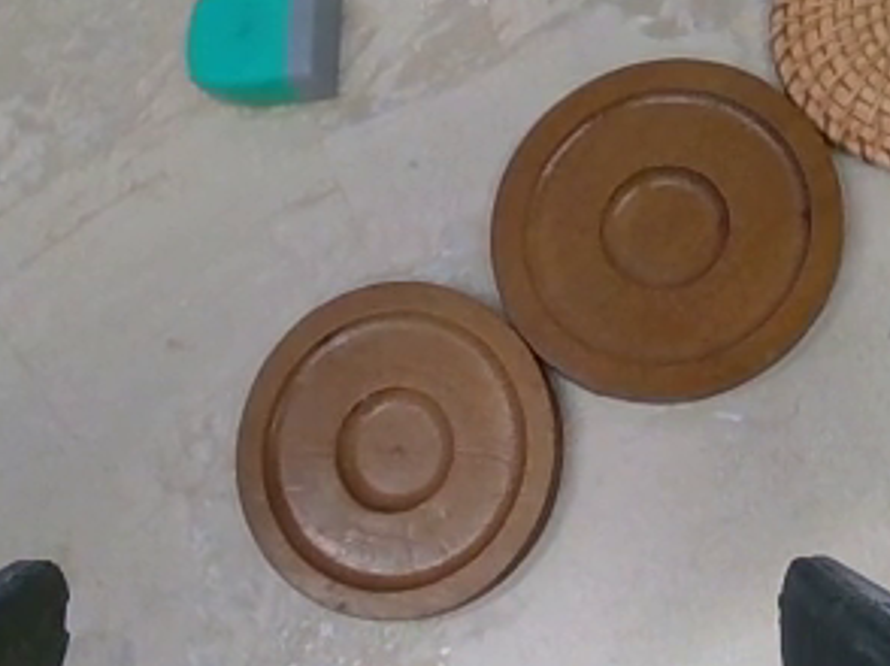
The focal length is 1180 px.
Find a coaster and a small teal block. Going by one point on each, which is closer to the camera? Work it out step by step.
Coaster: pixel (667, 228), depth ≈ 36.9 cm
Small teal block: pixel (264, 37), depth ≈ 40.8 cm
Comparison: 36.9 < 40.8
Answer: coaster
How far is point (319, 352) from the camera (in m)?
0.394
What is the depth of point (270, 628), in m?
0.391
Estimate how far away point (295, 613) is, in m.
0.390
